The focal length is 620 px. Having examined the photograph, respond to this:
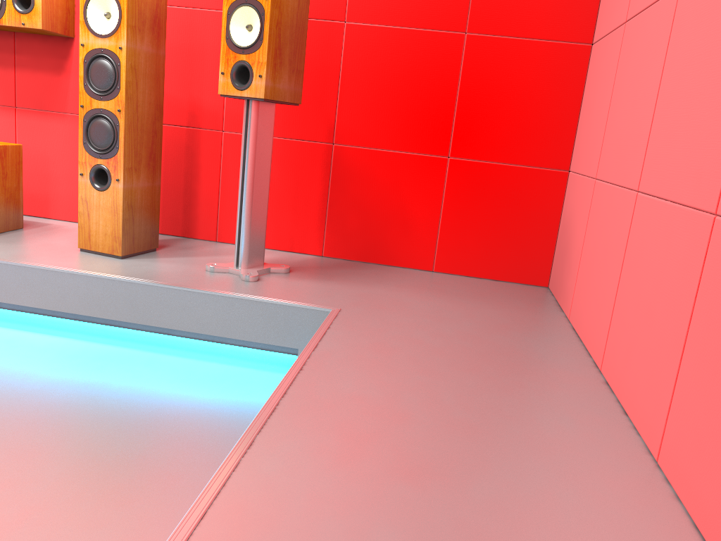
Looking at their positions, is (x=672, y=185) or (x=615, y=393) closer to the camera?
(x=672, y=185)

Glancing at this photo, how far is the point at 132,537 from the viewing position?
4.06 feet

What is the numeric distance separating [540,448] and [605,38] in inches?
64.5

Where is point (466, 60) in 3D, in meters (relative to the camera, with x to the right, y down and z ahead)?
(0.43, -0.86, 2.55)

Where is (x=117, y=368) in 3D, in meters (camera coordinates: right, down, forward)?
(-0.78, 0.31, 2.01)

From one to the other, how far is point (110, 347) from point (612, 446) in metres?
1.65

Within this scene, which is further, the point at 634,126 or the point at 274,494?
the point at 634,126

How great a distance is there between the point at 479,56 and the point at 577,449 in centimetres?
178

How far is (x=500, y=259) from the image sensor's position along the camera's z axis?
2700mm

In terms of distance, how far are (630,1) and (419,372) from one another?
1.37 meters

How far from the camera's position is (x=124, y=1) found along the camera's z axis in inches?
85.3

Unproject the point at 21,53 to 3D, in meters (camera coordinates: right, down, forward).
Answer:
(-1.53, -0.98, 2.83)

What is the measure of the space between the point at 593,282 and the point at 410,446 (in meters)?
1.01

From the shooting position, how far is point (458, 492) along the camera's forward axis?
1067 mm

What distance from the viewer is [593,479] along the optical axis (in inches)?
45.6

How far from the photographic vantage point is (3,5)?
8.38 feet

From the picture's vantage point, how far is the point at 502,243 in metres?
2.69

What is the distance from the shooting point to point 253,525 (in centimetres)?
92

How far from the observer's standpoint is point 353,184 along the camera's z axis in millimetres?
2726

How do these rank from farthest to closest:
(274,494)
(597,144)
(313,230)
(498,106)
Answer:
(313,230)
(498,106)
(597,144)
(274,494)

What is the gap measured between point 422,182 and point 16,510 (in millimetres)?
1914

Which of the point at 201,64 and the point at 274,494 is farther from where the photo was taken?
the point at 201,64

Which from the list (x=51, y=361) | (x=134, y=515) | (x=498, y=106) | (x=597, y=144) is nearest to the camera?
(x=134, y=515)
